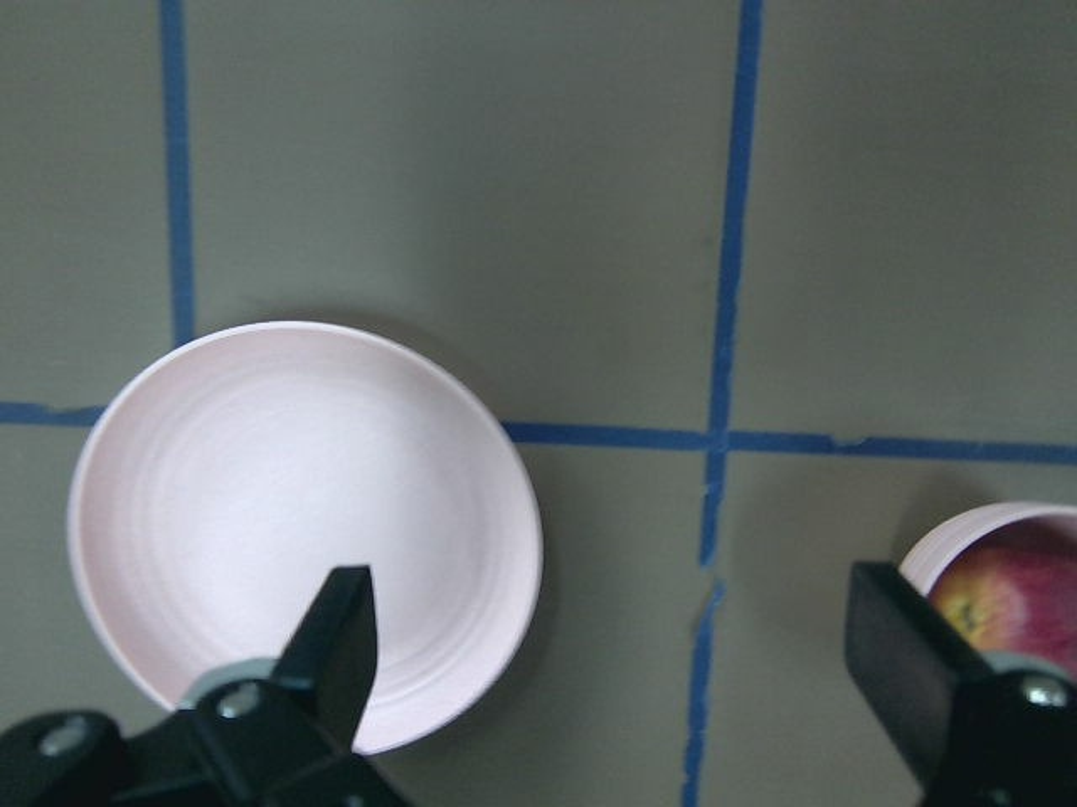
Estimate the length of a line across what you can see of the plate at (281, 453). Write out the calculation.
Physical size: about 20.0 cm
Edge pixels: (74, 475), (540, 582)
Size in pixels = sqrt((540 - 74)^2 + (582 - 475)^2) = 478 px
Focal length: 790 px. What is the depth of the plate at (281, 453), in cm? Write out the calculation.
Depth = focal length * physical size / size in pixels = 790 * 20.0 / 478 = 33.1 cm
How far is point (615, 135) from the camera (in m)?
0.343
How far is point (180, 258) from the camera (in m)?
0.343
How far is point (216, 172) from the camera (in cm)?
33.8
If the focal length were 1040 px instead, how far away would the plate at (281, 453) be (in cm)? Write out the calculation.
Depth = focal length * physical size / size in pixels = 1040 * 20.0 / 478 = 43.5 cm
